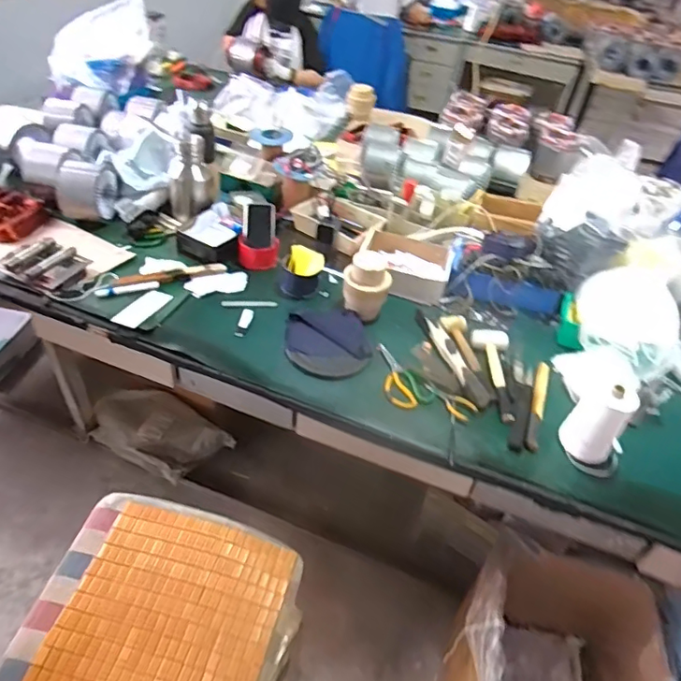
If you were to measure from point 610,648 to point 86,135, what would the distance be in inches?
79.21

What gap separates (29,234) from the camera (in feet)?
4.70

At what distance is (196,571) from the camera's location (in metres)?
1.04

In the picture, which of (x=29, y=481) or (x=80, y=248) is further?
(x=29, y=481)

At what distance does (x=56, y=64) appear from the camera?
2.04 metres

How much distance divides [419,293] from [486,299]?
179mm

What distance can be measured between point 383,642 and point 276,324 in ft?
3.21

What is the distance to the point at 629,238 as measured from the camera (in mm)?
1372

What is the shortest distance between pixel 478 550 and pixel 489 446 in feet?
2.14

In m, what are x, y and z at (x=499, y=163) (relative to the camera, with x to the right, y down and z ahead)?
(0.575, -0.639, 1.927)

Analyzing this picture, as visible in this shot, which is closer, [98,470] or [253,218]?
[253,218]

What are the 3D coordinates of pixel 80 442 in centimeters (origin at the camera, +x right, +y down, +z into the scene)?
(-89.0, 35.1, 183.2)

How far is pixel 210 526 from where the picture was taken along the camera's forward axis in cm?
109.7

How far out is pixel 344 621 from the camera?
5.116 feet

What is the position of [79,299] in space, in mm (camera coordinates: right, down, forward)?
(-628, -98, 1289)

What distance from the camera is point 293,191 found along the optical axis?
5.417 ft

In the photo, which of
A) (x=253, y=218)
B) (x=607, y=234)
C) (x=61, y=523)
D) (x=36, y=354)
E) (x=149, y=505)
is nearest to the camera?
(x=149, y=505)

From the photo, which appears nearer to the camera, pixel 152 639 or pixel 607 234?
pixel 152 639

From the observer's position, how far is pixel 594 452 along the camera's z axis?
3.469 feet

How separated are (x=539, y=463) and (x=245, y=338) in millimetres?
687

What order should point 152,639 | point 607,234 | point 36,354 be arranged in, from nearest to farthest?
point 152,639
point 607,234
point 36,354

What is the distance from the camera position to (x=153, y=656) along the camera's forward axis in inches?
36.42

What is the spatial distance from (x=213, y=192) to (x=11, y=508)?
1178 mm
